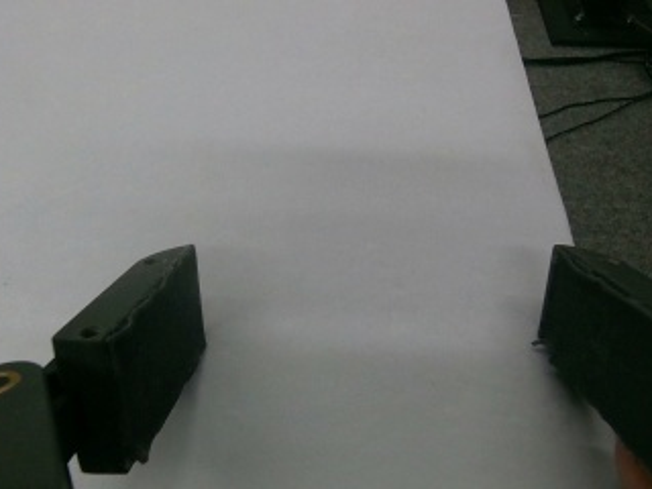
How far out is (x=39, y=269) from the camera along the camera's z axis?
114mm

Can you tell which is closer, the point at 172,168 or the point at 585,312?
the point at 585,312

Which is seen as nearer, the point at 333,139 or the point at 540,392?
the point at 540,392

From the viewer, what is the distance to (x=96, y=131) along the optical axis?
13.7 cm

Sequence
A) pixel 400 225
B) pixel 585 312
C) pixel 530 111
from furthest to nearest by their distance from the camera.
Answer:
pixel 530 111
pixel 400 225
pixel 585 312

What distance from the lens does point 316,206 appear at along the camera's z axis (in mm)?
123

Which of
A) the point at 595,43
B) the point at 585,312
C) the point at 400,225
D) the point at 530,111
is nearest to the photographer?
the point at 585,312

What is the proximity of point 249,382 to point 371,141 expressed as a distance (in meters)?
0.078

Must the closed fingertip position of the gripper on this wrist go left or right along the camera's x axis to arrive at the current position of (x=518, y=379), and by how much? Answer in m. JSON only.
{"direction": "right", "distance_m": 0.026}

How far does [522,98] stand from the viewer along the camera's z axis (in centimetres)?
14.4

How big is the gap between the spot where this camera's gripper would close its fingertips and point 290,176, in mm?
37

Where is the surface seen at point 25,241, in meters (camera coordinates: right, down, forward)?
(-0.079, -0.001, 0.118)

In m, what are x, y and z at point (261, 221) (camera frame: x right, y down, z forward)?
(-0.017, -0.006, 0.121)

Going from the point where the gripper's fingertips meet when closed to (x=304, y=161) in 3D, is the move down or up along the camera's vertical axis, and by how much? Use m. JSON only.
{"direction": "up", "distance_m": 0.031}

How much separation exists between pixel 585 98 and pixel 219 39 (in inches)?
47.33

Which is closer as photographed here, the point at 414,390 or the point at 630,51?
the point at 414,390

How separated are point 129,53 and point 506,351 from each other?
151mm

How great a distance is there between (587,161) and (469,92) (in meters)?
1.030

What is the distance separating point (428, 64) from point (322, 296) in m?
0.092

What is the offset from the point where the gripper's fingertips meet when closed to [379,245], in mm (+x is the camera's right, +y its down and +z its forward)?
(3, -6, 5)

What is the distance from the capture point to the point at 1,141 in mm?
135

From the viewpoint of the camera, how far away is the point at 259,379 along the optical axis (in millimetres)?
98

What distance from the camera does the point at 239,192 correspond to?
0.125m

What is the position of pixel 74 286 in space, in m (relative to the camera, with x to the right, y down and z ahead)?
(-0.062, 0.010, 0.110)

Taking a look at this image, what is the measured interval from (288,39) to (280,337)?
0.109 metres

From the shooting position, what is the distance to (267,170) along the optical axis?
0.423 feet

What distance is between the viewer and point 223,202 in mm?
124
